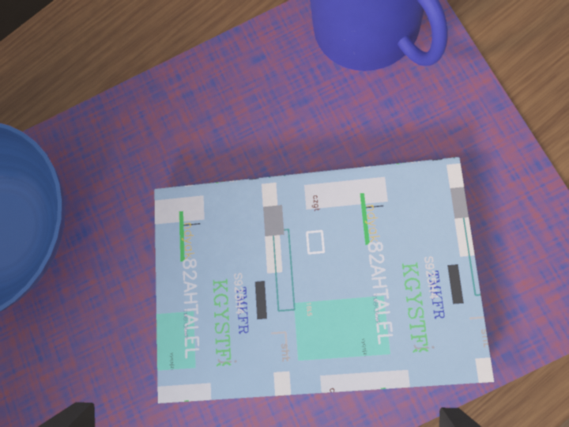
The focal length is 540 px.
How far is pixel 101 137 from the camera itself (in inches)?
17.53

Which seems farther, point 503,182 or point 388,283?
point 503,182

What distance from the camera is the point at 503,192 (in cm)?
39.6

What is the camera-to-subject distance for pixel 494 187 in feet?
1.305

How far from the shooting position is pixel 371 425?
0.372 meters

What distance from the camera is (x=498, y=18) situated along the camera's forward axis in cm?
42.9

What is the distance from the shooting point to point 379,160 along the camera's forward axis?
413mm

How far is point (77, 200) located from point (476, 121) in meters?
0.318

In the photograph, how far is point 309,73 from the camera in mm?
436

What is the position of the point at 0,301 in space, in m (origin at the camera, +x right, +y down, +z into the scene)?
(-0.211, 0.065, 0.401)

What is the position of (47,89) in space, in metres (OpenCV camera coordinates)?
(-0.204, -0.106, 0.464)

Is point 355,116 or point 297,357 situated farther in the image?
point 355,116

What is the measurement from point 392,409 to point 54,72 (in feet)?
1.266

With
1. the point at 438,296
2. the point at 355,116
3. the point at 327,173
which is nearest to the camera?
the point at 438,296

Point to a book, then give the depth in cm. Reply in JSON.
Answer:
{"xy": [318, 284], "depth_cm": 37.5}

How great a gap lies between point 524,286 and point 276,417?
0.645 ft

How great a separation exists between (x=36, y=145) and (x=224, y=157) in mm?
139

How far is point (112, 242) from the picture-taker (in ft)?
1.391
